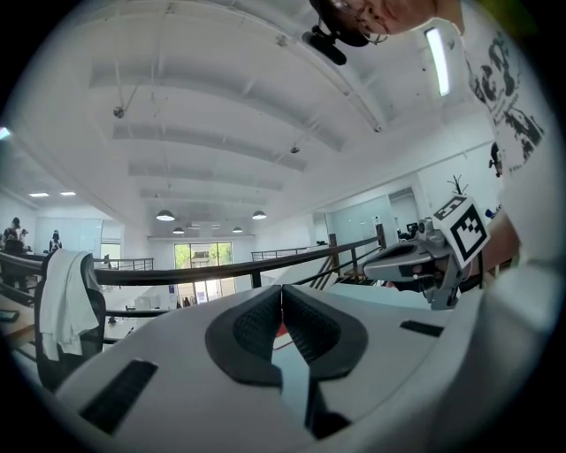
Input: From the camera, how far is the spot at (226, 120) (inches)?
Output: 88.2 inches.
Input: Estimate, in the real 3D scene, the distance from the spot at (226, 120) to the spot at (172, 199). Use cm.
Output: 323.0 centimetres.
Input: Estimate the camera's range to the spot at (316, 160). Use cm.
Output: 388.6 centimetres.
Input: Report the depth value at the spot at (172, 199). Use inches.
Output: 146.1 inches.
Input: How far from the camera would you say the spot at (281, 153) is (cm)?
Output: 347.6 centimetres.
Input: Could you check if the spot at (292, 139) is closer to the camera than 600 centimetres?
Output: Yes.
